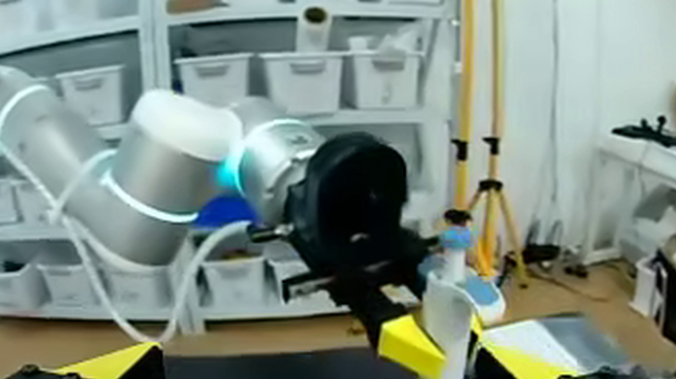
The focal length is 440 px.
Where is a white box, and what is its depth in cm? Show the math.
Position in the image: (301, 81)
Endpoints: (268, 83), (341, 83)
Size in the image = 341 − 268 = 73 px
Actual size ≈ 26.0 cm
Distance = focal length × actual size ÷ size in the image = 440 × 26.0 ÷ 73 = 156.7 cm
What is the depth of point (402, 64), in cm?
158.6
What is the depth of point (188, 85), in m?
1.562
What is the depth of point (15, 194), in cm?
163.6
